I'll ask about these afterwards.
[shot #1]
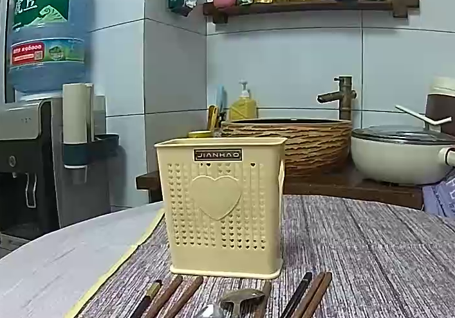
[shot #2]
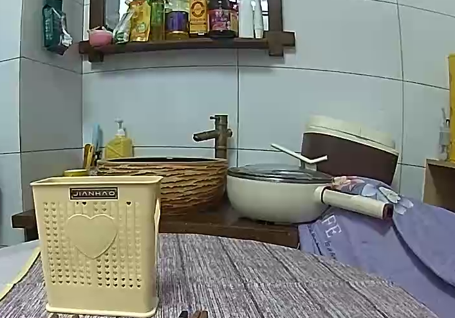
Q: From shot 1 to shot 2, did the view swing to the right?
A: Yes.
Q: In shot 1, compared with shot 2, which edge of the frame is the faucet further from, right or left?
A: Left.
